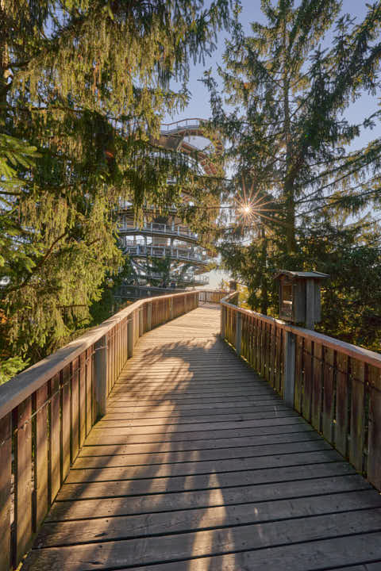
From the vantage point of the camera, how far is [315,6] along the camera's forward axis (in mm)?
7812

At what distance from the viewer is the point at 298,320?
3.40m

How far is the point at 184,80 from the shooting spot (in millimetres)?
4105

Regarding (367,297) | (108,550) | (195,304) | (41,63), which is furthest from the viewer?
(195,304)

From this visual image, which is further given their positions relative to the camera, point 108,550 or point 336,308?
point 336,308

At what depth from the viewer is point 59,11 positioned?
11.2ft

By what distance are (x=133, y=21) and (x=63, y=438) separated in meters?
5.19

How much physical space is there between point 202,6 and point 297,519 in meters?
6.20

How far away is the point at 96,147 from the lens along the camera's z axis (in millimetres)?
3871

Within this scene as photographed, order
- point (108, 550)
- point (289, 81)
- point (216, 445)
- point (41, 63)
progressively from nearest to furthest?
point (108, 550) < point (216, 445) < point (41, 63) < point (289, 81)

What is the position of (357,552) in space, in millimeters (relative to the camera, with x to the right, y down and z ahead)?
(1046, 1672, 1539)

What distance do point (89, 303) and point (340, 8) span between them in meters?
12.2

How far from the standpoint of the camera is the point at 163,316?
10.8 m

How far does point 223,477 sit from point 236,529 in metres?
0.48

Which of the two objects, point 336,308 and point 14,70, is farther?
point 336,308

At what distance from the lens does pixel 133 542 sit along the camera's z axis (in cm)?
157

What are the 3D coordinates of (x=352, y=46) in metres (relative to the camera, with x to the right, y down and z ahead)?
(4.76, -7.06, 7.25)

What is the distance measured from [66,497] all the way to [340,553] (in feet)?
6.39

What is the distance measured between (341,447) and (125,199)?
467 centimetres

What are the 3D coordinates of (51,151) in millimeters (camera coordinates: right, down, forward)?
(-2226, -2163, 3951)

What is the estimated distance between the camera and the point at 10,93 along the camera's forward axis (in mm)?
3678

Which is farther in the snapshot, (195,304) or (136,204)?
(195,304)

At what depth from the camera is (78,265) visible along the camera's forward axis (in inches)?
180
